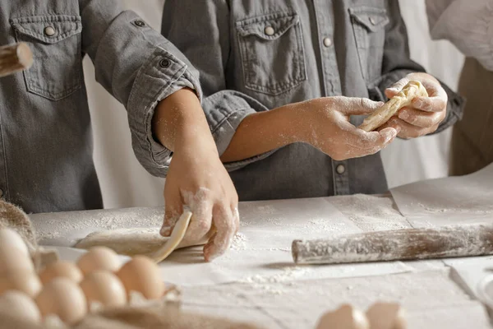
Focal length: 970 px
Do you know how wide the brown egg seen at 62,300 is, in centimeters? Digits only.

4.3

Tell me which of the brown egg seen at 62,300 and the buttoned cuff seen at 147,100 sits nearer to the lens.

brown egg

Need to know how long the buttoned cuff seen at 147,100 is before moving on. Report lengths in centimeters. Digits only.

15.0

